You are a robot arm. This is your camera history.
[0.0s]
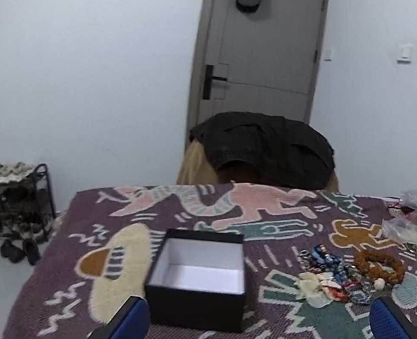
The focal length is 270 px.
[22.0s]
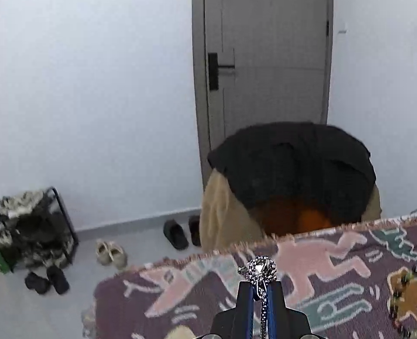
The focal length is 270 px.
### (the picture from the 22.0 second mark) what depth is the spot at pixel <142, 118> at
62.6in

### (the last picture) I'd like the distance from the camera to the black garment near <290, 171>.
26.7in

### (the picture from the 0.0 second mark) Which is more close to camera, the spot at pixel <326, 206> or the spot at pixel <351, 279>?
The spot at pixel <351, 279>

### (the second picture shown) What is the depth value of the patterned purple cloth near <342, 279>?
16.3in

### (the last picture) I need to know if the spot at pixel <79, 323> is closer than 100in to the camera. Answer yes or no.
Yes

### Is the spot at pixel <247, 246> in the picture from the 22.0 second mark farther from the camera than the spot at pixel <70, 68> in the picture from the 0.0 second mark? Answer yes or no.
No

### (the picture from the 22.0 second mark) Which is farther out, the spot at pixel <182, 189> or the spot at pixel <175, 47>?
The spot at pixel <182, 189>

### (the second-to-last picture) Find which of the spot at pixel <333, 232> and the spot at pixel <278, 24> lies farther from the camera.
The spot at pixel <278, 24>

